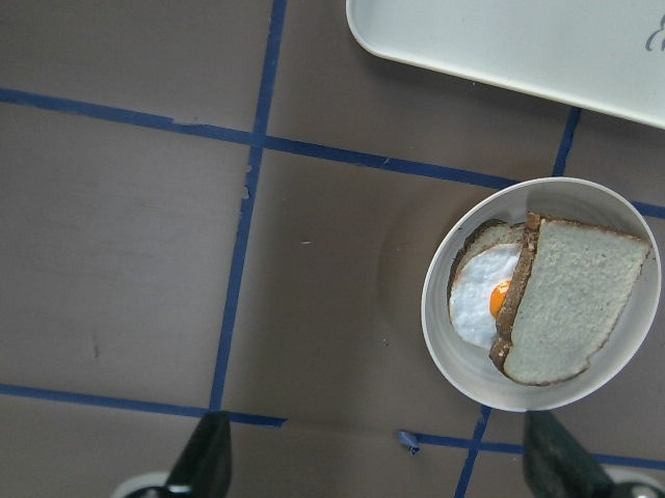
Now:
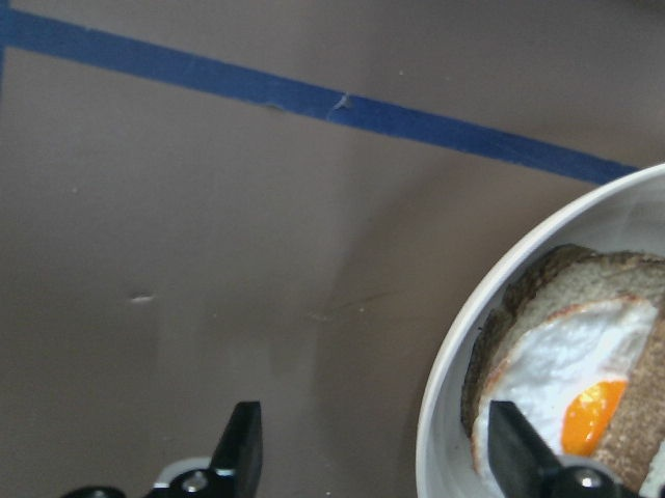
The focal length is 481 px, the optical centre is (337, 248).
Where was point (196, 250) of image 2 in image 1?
[328, 223]
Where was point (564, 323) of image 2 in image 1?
[488, 253]
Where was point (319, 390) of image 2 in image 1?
[379, 287]
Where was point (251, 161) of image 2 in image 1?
[350, 186]
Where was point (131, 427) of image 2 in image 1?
[299, 299]
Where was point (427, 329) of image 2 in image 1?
[429, 259]
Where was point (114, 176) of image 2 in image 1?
[298, 194]
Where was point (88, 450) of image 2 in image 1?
[282, 309]
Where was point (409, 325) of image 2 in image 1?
[420, 257]
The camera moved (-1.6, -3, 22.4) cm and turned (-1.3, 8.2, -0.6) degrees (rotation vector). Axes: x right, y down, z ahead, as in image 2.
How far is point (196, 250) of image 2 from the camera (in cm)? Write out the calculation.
Match in image 1: (328, 223)
Lens distortion: small
Without the rotation = (328, 223) rotated by (1.3, -8.2, 0.6) degrees = (259, 211)
Parallax in x = 259 - 196 = 63 px
Pixels from centre = 259 - 337 = -78 px
Depth = (focal length * move right - pixels from centre * move ahead) / parallax = (481 * (-1.6) - (-78) * 22.4) / 63 = (-769.6 - (-1747.2)) / 63 = 977.6 / 63 = 15.5 cm
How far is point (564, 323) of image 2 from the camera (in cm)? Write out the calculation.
Match in image 1: (488, 253)
Lens distortion: small
Without the rotation = (488, 253) rotated by (1.3, -8.2, 0.6) degrees = (415, 243)
Parallax in x = 415 - 564 = -149 px
Pixels from centre = 415 - 337 = 78 px
Depth = (focal length * move right - pixels from centre * move ahead) / parallax = (481 * (-1.6) - 78 * 22.4) / (-149) = (-769.6 - 1747.2) / (-149) = -2516.8 / (-149) = 16.9 cm
